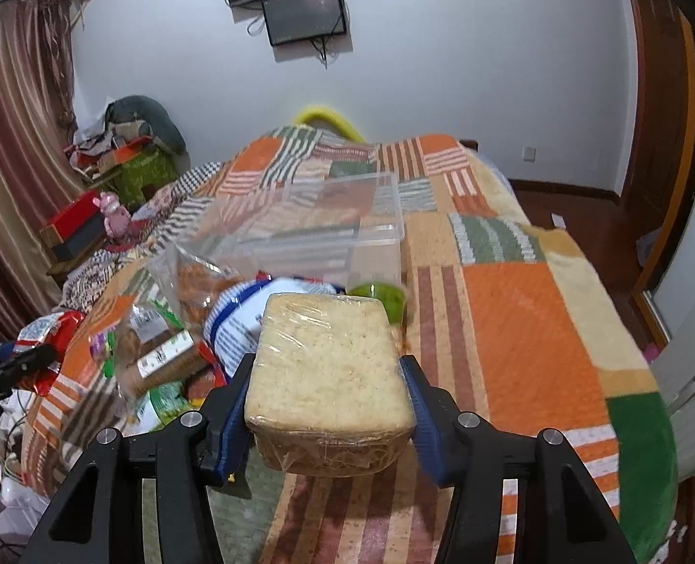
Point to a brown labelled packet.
(162, 361)
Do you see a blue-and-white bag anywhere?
Yes
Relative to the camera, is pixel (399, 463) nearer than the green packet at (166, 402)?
Yes
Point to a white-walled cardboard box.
Not found
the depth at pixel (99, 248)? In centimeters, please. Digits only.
86.1
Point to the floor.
(574, 211)
